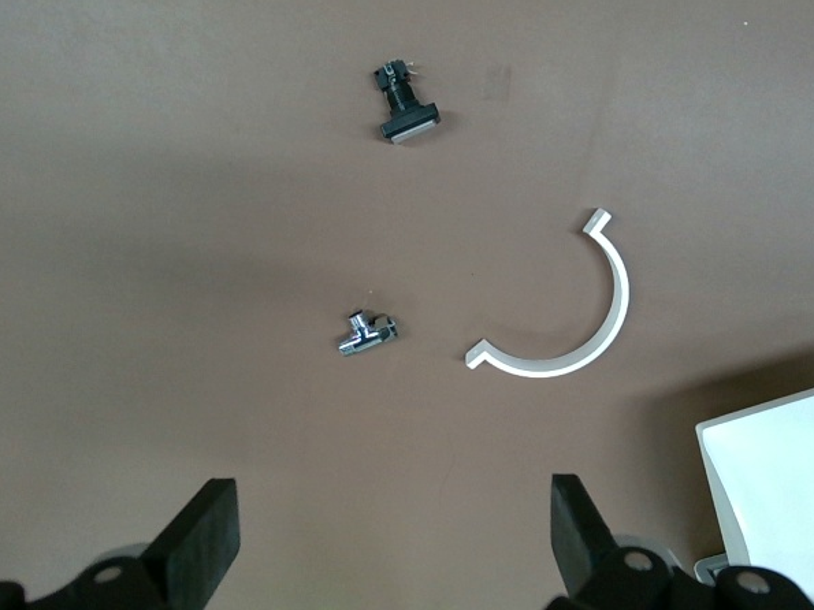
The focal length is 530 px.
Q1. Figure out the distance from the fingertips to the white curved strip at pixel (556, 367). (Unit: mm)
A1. 380

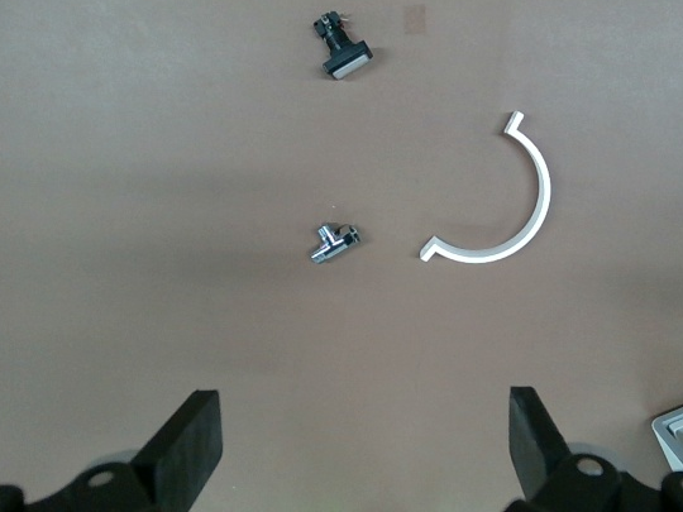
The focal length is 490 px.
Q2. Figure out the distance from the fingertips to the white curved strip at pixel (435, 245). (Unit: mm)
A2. 397

